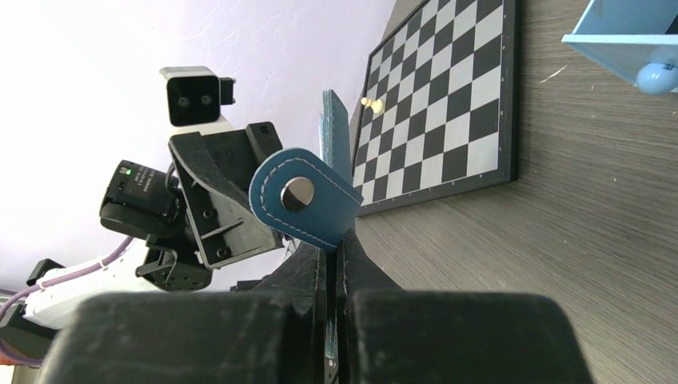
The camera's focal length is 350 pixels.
From the hand's current position, the small pale pawn at <375, 104> is to the right.
The remaining forward travel before the fingers are even with the small pale pawn at <375, 104> is 364 millimetres.
